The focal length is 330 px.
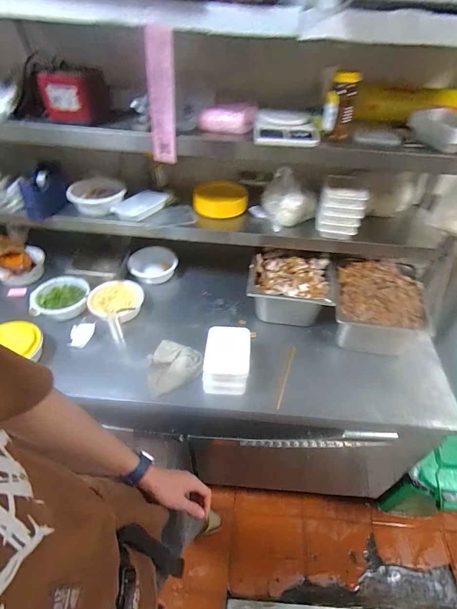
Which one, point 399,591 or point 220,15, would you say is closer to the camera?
point 220,15

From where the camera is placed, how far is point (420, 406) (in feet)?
2.814

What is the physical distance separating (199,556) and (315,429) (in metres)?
0.876

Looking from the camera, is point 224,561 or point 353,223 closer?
point 353,223

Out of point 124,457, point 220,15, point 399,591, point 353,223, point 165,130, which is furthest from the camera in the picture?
point 399,591

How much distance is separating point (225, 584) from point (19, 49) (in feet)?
6.345

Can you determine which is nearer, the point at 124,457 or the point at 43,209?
the point at 124,457

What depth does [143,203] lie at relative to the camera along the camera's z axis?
1.122 metres

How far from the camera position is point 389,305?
0.914 meters

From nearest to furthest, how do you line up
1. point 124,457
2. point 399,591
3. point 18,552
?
point 18,552, point 124,457, point 399,591

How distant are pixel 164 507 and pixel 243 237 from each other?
79.0 cm

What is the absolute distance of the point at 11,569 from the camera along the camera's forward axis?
0.710ft

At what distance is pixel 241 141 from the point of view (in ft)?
3.019

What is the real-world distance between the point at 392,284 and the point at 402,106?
0.496 metres

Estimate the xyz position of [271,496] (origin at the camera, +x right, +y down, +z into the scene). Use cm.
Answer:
(19.4, 86.8, 137.5)

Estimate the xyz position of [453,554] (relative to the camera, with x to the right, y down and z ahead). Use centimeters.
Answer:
(91.1, 101.3, 117.3)

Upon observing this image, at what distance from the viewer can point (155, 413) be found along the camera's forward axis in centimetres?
86.3

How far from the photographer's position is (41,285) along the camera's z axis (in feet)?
3.847

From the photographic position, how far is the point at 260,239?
1058 millimetres

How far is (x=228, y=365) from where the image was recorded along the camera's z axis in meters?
0.812

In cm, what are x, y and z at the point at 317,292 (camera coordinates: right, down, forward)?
(27.9, -2.9, 101.9)

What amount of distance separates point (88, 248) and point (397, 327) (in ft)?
3.930

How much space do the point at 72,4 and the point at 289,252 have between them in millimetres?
762
